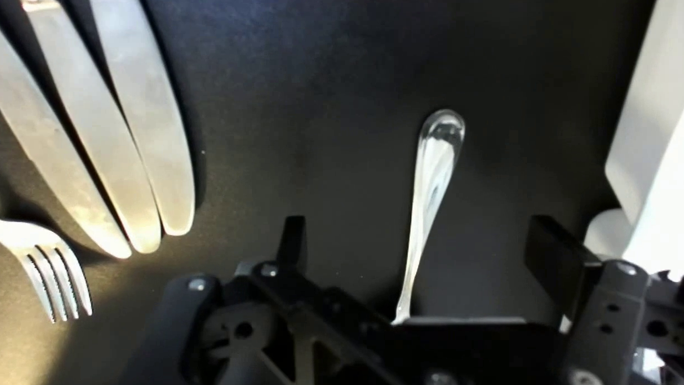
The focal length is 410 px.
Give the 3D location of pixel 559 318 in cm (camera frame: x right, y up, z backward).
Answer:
(12.7, -7.4, -23.7)

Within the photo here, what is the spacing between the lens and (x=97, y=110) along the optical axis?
0.142 metres

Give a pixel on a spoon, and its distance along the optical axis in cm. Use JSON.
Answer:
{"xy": [432, 171], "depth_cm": 16.6}

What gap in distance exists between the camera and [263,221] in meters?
0.182

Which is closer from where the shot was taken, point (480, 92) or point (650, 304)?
point (650, 304)

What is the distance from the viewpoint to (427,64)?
14.0cm

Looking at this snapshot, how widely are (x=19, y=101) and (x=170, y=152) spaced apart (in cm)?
5.0

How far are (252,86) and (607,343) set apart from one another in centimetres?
12.4

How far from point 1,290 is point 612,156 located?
285mm

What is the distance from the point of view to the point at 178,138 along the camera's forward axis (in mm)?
150

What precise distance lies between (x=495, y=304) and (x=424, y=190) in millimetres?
98

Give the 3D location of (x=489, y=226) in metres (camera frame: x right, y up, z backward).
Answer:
(0.068, -0.016, -0.189)

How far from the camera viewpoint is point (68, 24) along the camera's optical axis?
0.411 ft

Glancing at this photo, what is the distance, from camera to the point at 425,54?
138mm

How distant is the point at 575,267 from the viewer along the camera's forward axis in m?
0.127

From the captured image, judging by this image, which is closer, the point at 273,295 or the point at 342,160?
the point at 273,295

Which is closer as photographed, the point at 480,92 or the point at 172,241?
the point at 480,92

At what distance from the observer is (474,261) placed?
20.3 centimetres
